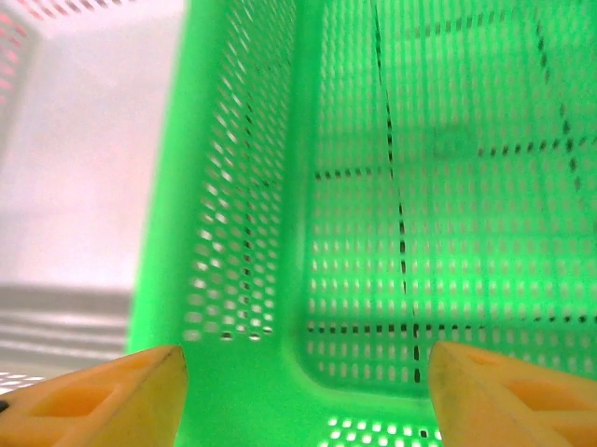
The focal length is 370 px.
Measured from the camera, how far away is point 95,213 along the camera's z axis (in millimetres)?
286

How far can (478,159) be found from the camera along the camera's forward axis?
22.0cm

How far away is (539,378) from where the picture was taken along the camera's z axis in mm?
70

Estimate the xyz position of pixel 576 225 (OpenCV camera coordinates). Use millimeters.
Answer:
(150, -1, 196)

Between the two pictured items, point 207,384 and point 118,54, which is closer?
point 207,384

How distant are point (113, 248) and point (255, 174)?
13.9cm

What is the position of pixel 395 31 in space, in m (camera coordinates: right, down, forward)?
(0.070, -0.140, 0.261)

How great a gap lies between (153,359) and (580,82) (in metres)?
0.27

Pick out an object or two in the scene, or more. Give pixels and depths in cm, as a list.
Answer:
- green basket (238, 186): 18.9 cm

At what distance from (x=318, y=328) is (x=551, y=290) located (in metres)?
0.13

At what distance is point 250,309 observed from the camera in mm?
186

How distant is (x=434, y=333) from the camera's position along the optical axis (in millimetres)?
200

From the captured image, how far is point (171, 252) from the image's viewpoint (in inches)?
5.81

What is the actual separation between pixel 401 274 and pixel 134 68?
0.28 metres

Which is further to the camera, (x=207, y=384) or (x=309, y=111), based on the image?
(x=309, y=111)

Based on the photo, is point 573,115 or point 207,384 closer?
point 207,384

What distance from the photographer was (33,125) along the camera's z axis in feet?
1.09

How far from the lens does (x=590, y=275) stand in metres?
0.19
